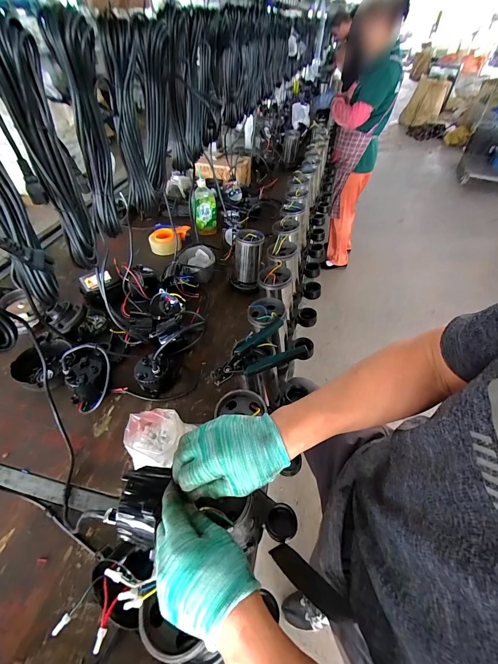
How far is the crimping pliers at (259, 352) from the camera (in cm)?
56.4
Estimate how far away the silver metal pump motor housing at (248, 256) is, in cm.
94.1
